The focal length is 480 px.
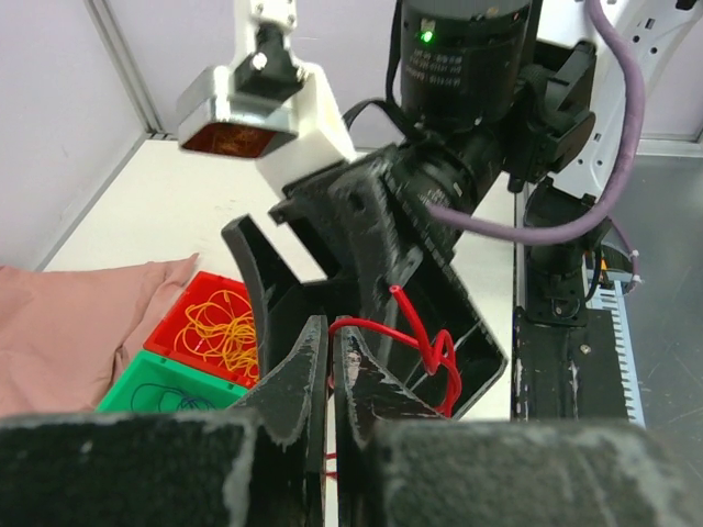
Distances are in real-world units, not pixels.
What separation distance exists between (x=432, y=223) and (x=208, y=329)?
45.0cm

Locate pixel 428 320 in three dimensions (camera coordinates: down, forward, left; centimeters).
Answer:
(2.3, 19.0, -3.1)

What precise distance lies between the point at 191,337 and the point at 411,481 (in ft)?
1.864

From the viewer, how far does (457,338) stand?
0.191 meters

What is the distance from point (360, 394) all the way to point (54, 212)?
33.83 inches

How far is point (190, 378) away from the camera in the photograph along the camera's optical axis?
498mm

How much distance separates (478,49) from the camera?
202 millimetres

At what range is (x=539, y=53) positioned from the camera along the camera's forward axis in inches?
11.67

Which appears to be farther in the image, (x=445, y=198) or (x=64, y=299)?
(x=64, y=299)

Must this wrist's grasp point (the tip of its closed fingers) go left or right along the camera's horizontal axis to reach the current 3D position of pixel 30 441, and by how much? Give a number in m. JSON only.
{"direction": "left", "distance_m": 0.016}

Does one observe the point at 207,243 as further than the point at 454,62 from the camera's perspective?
Yes

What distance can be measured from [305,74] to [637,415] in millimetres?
513

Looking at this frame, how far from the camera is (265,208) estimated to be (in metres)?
0.772

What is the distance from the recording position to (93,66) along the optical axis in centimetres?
83.0

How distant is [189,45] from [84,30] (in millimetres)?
175

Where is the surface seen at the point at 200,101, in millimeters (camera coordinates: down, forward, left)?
(-64, 185, 60)

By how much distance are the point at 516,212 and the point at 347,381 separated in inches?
26.63

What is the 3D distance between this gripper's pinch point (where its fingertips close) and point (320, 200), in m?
0.071

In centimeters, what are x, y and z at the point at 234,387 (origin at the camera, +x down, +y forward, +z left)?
(12.8, 48.7, 12.1)

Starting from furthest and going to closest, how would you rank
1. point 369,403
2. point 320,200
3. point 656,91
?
point 656,91
point 320,200
point 369,403

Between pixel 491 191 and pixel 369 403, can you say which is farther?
pixel 491 191

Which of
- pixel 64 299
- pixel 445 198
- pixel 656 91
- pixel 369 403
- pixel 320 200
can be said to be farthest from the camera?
pixel 656 91

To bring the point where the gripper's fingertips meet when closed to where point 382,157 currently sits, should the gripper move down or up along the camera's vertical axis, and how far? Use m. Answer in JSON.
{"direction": "up", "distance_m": 0.056}

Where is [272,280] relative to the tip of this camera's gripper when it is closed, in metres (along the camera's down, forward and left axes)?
(-0.011, 0.087, 0.033)

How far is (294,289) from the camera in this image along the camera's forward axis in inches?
9.60

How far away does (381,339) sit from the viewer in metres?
0.169

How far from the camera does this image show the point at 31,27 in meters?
0.700
